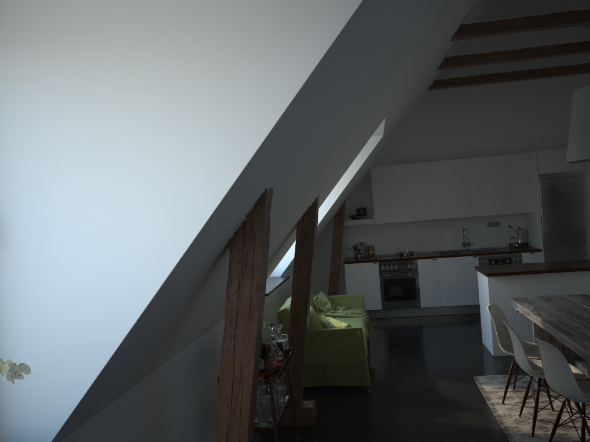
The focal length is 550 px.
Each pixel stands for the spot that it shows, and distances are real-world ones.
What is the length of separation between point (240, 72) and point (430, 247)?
7.71 metres

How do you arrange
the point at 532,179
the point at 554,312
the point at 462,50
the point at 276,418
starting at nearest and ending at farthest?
the point at 276,418 < the point at 554,312 < the point at 532,179 < the point at 462,50

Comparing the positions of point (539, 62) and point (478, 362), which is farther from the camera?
point (539, 62)

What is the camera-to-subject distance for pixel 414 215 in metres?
8.69

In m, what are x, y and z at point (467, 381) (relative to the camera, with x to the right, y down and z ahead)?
(1.64, 1.54, 5.31)

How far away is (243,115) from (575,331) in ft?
10.0

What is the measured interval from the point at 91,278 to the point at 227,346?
29.0 inches

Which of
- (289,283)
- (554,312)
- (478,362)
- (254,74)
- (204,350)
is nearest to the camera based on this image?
(254,74)

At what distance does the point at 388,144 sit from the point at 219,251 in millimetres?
7031

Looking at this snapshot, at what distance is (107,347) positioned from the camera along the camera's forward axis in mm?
1943

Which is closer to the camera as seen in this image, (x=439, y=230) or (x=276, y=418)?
(x=276, y=418)

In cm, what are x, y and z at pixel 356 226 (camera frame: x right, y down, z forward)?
(104, 8, 928)

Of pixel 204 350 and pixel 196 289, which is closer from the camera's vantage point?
pixel 196 289

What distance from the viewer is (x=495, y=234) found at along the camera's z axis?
8.96 meters

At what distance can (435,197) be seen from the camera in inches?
340

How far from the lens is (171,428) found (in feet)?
10.4

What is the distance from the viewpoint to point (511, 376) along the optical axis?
465cm

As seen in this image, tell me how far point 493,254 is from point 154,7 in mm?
7347

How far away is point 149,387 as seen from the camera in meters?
2.92

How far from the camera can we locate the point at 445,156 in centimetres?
904

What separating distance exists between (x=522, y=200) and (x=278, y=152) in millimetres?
7227

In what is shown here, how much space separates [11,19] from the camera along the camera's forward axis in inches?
77.2

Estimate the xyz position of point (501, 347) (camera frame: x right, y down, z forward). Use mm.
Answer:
(1709, 1046, 4598)
